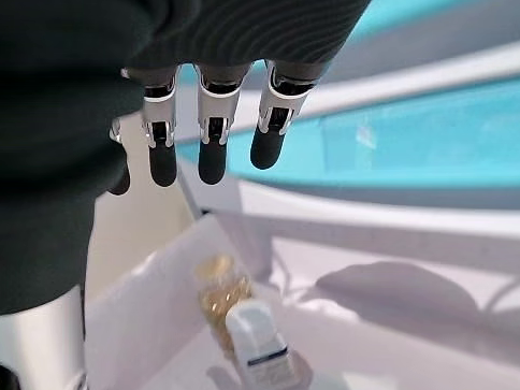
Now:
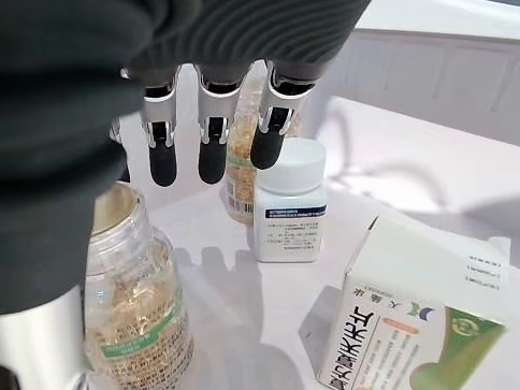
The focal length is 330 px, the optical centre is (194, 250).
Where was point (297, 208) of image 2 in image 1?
[267, 355]
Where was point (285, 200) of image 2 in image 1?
[257, 351]
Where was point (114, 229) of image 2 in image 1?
out of view
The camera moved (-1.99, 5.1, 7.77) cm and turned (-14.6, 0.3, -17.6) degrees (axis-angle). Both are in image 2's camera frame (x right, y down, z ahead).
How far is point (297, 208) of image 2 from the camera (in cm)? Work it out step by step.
In image 1: (267, 355)
Lens distortion: small
Without the rotation = (267, 355) rotated by (14.6, -0.3, 17.6) degrees = (241, 284)
Shift in y = 284 - 208 = 76 px
Pixels from centre = 284 - 250 = 34 px
Depth = (focal length × move down - pixels from centre × move ahead) / shift = (330 × 5.1 - 34 × 7.77) / 76 = (1683 - 264.18) / 76 = 1418.82 / 76 = 18.7 cm
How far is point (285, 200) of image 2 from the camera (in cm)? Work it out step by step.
In image 1: (257, 351)
Lens distortion: small
Without the rotation = (257, 351) rotated by (14.6, -0.3, 17.6) degrees = (233, 278)
Shift in y = 278 - 200 = 78 px
Pixels from centre = 278 - 250 = 28 px
Depth = (focal length × move down - pixels from centre × move ahead) / shift = (330 × 5.1 - 28 × 7.77) / 78 = (1683 - 217.56) / 78 = 1465.44 / 78 = 18.8 cm
